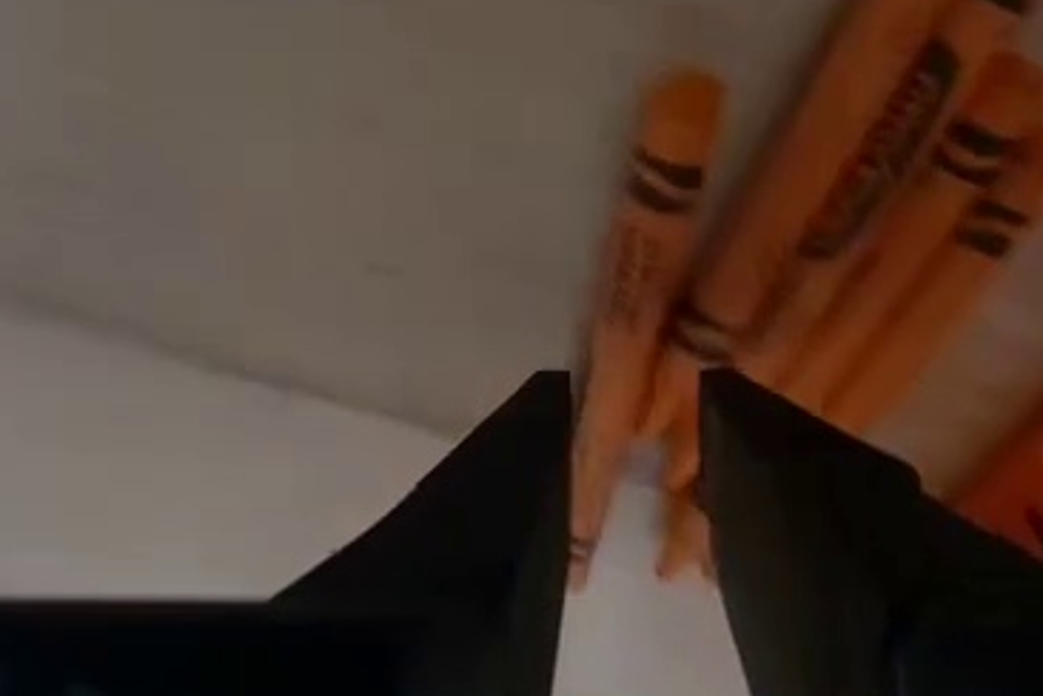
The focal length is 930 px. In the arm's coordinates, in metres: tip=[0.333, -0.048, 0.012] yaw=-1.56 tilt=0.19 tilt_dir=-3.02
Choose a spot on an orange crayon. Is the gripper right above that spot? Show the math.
Orange crayon: pixel (682, 121)
Where the gripper would land: (647, 356)
Offset right in the image ≈ 0.003 m
Offset up in the image ≈ 0.032 m
Image right, in the arm's axes = (cos(yaw), sin(yaw)) = (cos(-1.56), sin(-1.56)) = (0.011, -1.000)
Image up, in the arm's axes = (-sin(yaw), cos(yaw)) = (1.000, 0.011)
Move = offset right × image right + offset up × image up = 0.003 × (0.011, -1.000) + 0.032 × (1.000, 0.011) = (0.032, -0.003) m
Goal = tip + move = (0.333, -0.048) + (0.032, -0.003) = (0.365, -0.051) m
Length of the move = √(0.032² + (-0.003)²) = 0.032 m
Lined up (within 0.02 m)? 0.032 ≥ 0.02, so no
